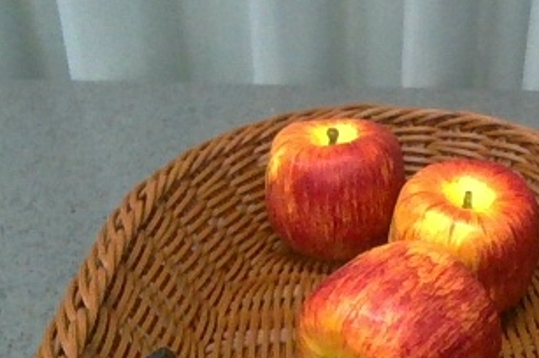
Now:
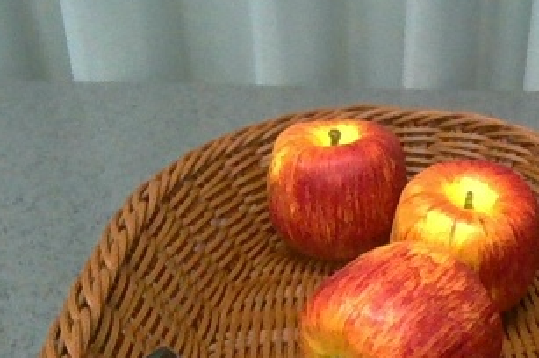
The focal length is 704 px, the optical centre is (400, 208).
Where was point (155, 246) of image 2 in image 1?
[152, 246]
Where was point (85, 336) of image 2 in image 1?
[81, 336]
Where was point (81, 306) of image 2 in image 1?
[78, 306]
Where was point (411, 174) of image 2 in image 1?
[410, 173]
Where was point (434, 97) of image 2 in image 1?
[432, 96]
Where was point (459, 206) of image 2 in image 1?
[457, 205]
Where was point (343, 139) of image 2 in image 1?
[341, 138]
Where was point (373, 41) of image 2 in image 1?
[371, 40]
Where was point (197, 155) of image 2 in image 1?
[195, 154]
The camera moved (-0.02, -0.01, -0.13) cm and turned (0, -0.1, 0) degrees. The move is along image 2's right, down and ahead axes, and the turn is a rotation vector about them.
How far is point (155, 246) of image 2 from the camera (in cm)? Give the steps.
Same point in image 1: (152, 246)
Lens distortion: small
With the camera's turn undone = (152, 246) rotated by (0, 0.1, 0) degrees = (153, 246)
Shift in x = 153 − 155 = -2 px, too small to triangulate
Estimated depth ≈ 30.8 cm
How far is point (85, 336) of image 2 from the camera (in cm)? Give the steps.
Same point in image 1: (81, 336)
Lens distortion: small
With the camera's turn undone = (81, 336) rotated by (0, 0.1, 0) degrees = (82, 336)
Shift in x = 82 − 85 = -3 px, too small to triangulate
Estimated depth ≈ 23.6 cm
